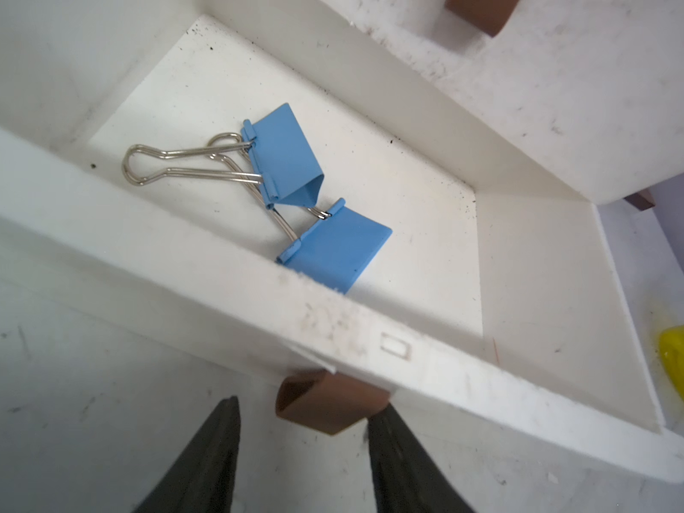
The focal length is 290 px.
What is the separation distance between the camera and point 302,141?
13.6 centimetres

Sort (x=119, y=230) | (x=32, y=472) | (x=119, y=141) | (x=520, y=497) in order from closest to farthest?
(x=119, y=230) → (x=32, y=472) → (x=119, y=141) → (x=520, y=497)

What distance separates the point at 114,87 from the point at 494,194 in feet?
0.763

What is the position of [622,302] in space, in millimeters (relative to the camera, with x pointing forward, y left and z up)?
(144, -124, -19)

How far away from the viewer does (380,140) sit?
7.87 inches

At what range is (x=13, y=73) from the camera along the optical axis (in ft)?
0.226

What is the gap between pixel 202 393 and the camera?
11.0 cm

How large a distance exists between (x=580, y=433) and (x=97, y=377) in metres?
0.155

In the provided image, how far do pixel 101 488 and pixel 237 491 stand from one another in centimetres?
4.5

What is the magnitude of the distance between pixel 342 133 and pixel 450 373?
151 millimetres

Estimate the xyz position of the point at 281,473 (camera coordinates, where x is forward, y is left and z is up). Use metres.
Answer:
(0.115, 0.025, -0.082)

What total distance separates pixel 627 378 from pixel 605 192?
8.6 cm

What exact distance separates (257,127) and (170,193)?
0.172 feet

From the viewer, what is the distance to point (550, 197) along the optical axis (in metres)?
0.186

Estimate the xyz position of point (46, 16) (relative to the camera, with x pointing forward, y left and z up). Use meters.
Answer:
(0.071, 0.084, 0.064)

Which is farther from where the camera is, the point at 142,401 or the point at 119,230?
the point at 142,401

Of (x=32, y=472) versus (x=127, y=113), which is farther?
(x=127, y=113)

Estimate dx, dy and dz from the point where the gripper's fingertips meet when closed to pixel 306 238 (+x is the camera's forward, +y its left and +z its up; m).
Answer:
(0.038, 0.006, 0.057)

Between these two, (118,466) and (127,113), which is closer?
(118,466)

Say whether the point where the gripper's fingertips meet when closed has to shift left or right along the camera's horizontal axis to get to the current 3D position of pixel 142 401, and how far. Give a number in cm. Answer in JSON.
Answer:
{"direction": "left", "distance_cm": 6.3}

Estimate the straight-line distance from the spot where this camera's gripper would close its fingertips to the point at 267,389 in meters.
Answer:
0.035

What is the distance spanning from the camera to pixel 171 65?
136 mm

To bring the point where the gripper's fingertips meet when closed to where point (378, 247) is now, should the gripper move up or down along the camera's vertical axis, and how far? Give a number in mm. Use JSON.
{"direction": "up", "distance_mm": 53}

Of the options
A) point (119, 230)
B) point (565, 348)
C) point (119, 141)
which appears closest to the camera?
point (119, 230)

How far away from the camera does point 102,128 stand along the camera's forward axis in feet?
0.364

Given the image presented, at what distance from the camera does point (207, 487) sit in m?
0.064

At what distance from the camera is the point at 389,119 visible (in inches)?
7.69
